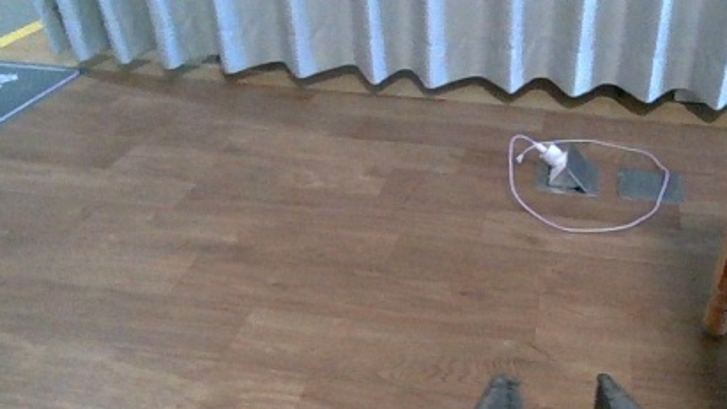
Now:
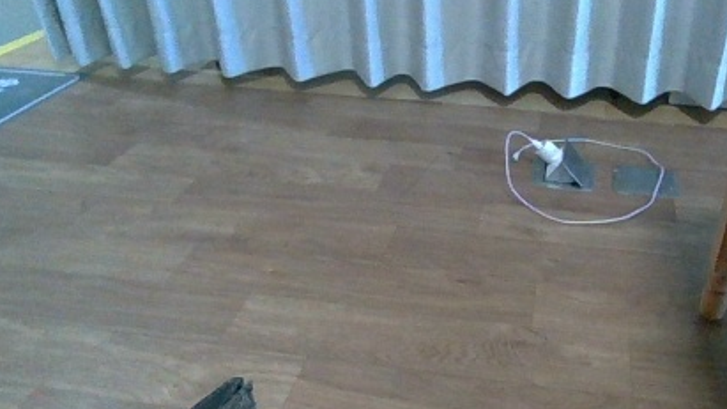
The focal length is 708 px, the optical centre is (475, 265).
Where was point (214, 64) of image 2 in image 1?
[215, 59]
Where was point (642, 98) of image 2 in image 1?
[648, 96]
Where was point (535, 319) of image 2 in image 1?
[537, 335]
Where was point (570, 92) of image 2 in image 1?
[575, 90]
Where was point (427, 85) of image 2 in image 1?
[430, 82]
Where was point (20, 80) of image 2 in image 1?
[19, 75]
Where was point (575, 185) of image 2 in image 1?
[579, 189]
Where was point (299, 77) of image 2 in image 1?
[301, 73]
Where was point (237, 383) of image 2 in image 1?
on the gripper
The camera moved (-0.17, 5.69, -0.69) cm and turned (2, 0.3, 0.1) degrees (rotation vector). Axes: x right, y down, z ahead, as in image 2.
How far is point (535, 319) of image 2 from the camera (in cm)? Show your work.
Match in image 1: (537, 335)
Lens distortion: small
Corrected for the turn = (537, 335) rotated by (-2, -0.3, -0.1) degrees = (534, 360)
Shift in y = 360 - 319 = 41 px
Pixels from centre = 360 - 265 = 95 px
Depth = (focal length × move down - pixels from centre × move ahead) / shift = (708 × 5.69 - 95 × (-0.69)) / 41 = (4028.52 - (-65.55)) / 41 = 4094.07 / 41 = 99.9 cm
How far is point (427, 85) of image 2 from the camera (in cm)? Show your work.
Match in image 1: (430, 82)
Lens distortion: small
Corrected for the turn = (430, 82) rotated by (-2, -0.3, -0.1) degrees = (426, 108)
Shift in y = 108 - 85 = 23 px
Pixels from centre = 108 - 265 = -157 px
Depth = (focal length × move down - pixels from centre × move ahead) / shift = (708 × 5.69 - (-157) × (-0.69)) / 23 = (4028.52 - 108.33) / 23 = 3920.19 / 23 = 170.4 cm
